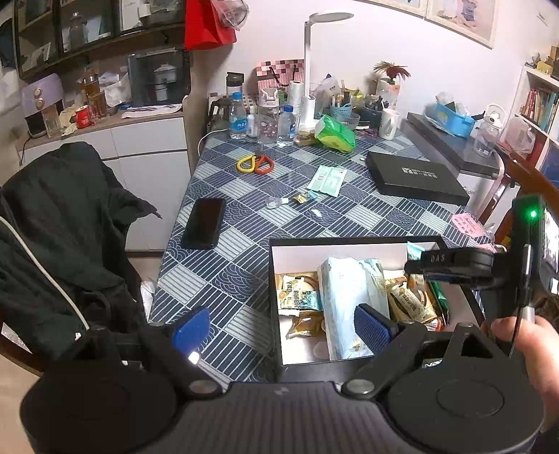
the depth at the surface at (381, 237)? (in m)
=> 0.431 m
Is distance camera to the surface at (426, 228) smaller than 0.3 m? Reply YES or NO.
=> NO
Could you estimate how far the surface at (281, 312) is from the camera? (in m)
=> 0.368 m
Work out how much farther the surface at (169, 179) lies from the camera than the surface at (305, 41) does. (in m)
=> 0.217 m
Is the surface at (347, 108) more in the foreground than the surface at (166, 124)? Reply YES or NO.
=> NO
